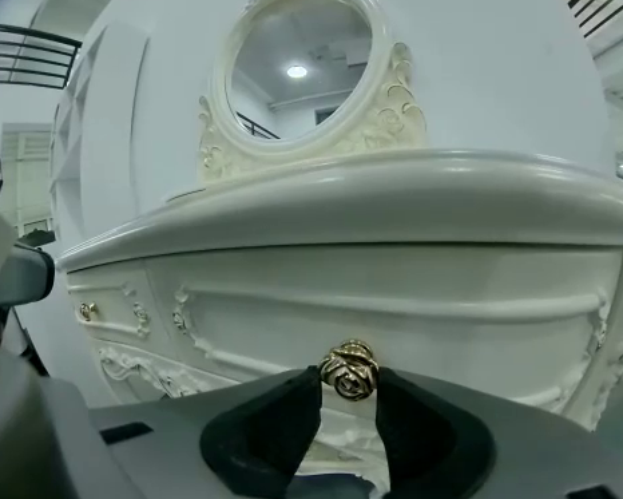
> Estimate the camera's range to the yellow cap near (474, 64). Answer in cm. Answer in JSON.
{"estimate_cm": null}
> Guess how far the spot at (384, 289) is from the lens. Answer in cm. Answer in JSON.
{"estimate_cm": 9.0}
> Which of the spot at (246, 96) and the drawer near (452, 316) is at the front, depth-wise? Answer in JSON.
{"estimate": "drawer near (452, 316)"}
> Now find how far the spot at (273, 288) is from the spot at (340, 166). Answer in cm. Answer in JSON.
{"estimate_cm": 7.1}
